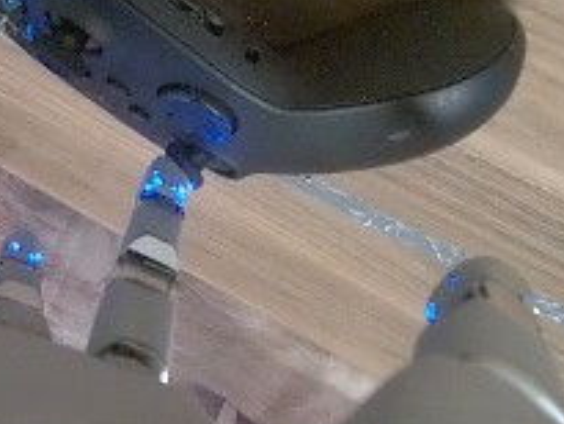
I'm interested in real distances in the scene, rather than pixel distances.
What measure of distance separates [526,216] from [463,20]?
106 millimetres

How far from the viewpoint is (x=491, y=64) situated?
0.529 ft

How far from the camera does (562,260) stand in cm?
27.6

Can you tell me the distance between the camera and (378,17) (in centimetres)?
17.9

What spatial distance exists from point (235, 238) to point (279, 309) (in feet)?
0.378

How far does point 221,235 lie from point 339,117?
0.253 m

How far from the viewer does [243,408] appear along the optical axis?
498mm

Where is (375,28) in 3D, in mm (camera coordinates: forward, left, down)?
(174, -22, -45)

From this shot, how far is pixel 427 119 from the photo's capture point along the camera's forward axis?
16.4 centimetres

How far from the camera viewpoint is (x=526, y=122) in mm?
212

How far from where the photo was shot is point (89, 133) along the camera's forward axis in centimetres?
34.7

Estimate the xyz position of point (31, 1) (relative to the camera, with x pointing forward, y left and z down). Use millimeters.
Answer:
(144, 63, -50)

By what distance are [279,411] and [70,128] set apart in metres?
0.273

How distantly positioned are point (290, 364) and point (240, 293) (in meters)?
0.072

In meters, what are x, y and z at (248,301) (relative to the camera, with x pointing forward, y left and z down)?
(0.520, 0.031, 0.067)

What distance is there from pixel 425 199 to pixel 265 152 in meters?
0.114

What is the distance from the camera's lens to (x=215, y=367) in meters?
0.507

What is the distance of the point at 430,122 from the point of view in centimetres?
16.5
